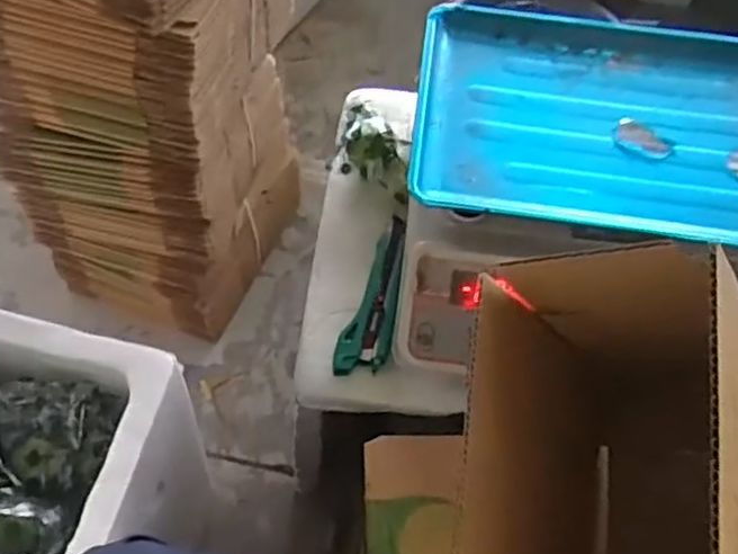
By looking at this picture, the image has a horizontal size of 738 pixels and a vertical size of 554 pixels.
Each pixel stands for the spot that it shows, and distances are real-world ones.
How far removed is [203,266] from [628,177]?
45.7 cm

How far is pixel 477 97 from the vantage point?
626mm

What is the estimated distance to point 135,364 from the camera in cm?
56.0

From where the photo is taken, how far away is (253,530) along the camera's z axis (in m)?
0.823

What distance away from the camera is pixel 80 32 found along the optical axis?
605 millimetres

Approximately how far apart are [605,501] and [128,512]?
1.077ft

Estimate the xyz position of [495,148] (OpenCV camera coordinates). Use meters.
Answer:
(0.101, -0.102, 0.594)

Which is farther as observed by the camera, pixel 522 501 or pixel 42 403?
pixel 42 403

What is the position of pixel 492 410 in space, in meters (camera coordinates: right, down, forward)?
(0.056, 0.062, 0.332)

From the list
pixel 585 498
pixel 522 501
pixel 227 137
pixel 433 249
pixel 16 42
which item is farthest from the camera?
pixel 227 137

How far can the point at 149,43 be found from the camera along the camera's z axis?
0.603m

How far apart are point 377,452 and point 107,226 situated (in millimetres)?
439

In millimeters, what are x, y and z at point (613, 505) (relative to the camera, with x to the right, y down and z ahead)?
(147, 138, 433)

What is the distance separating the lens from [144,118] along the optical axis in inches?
25.94

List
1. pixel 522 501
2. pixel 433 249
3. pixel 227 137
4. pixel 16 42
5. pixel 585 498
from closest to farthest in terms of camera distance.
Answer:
pixel 522 501 → pixel 585 498 → pixel 433 249 → pixel 16 42 → pixel 227 137

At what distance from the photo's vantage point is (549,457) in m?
0.379

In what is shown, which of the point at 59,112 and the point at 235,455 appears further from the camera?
the point at 235,455

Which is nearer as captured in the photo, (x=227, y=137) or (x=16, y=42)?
(x=16, y=42)

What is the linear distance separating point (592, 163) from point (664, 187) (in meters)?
0.060

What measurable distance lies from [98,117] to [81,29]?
0.095 meters

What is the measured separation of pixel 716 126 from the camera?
639 mm

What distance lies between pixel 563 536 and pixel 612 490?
7.4 centimetres

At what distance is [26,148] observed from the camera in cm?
71.7
